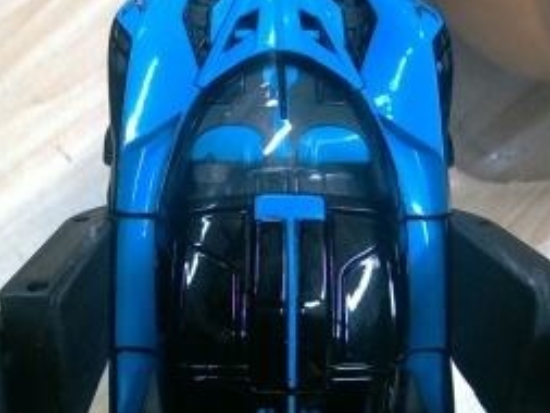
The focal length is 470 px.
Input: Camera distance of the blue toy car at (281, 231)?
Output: I'd say 7.4 cm.
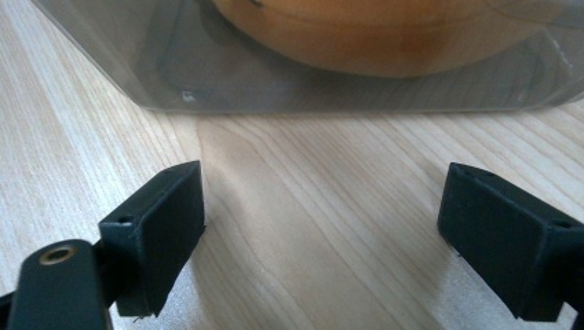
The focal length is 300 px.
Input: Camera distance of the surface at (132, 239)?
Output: I'd say 6.1 cm.
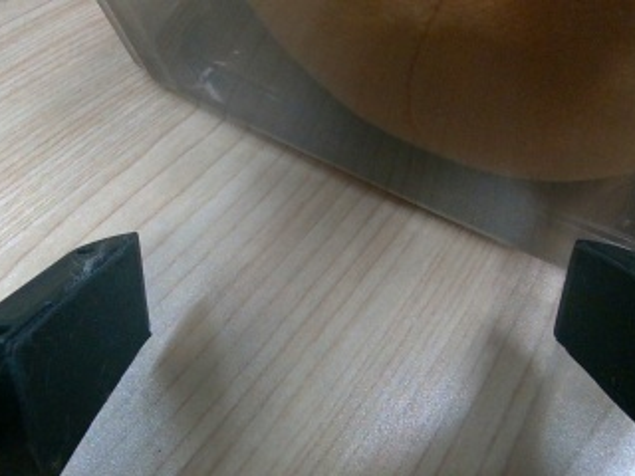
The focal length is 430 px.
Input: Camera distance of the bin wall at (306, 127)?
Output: I'd say 11.8 cm.
